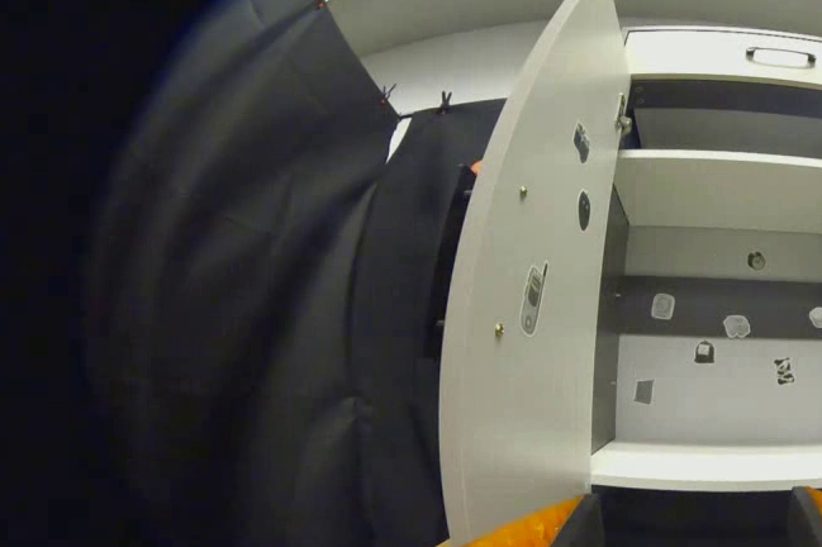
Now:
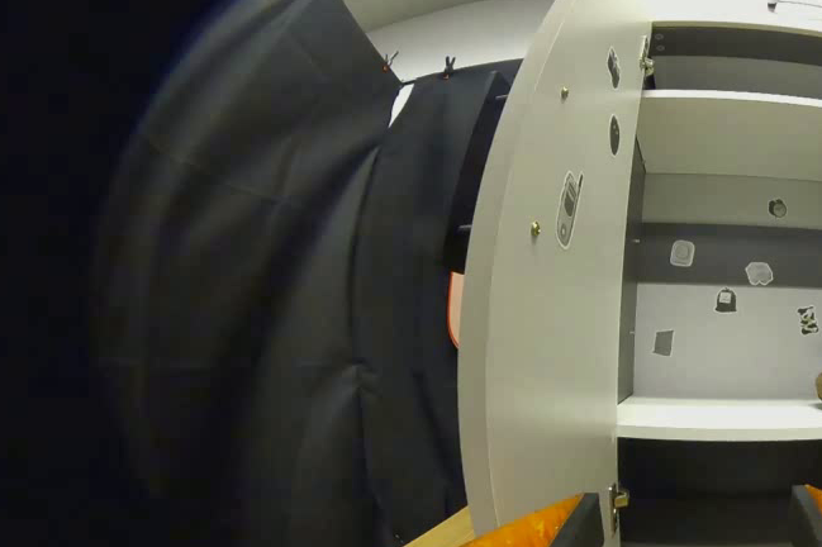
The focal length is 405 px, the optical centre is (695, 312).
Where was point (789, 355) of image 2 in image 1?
[765, 404]
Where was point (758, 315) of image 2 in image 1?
[735, 366]
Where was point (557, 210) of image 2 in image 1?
[521, 304]
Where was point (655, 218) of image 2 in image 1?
[636, 271]
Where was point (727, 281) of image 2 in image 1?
[706, 334]
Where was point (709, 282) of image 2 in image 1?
[689, 335]
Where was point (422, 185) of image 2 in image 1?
[418, 224]
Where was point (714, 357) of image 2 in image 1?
[693, 406]
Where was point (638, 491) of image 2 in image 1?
[618, 528]
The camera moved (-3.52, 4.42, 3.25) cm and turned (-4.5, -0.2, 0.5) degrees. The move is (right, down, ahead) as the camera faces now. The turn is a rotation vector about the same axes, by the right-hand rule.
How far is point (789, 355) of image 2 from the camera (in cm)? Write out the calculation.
Match in image 1: (765, 404)
Lens distortion: too large to triangulate
Depth by eye ≈ 69.6 cm
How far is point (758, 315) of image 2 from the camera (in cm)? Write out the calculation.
Match in image 1: (735, 366)
Lens distortion: small
With the camera's turn undone = (735, 366) rotated by (4.5, 0.2, -0.5) degrees = (736, 334)
Disparity in x = 736 − 758 = -22 px
Pixels from centre = 736 − 695 = 41 px
Depth = (focal length × move right − pixels from centre × move ahead) / disparity = (405 × (-3.52) − 41 × 3.25) / (-22) = (-1425.6 − 133.25) / (-22) = -1558.85 / (-22) = 70.9 cm
